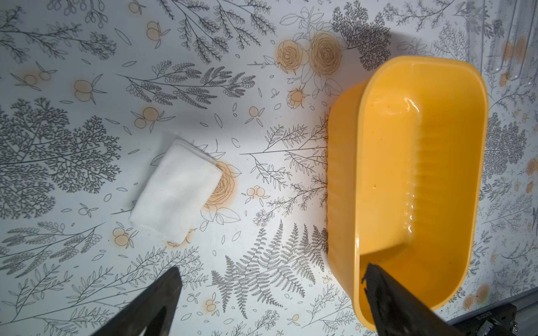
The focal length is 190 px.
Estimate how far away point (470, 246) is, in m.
0.215
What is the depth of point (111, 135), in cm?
15.6
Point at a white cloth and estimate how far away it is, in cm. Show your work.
Position in the image: (174, 195)
Opposite edges: (150, 177), (201, 208)
Span in pixels = sqrt((201 - 150)^2 + (208 - 177)^2) = 60 px
Actual span ≈ 5.0 cm
Distance = focal length * actual span / span in pixels = 190 * 5.0 / 60 = 15.8 cm
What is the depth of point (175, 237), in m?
0.173
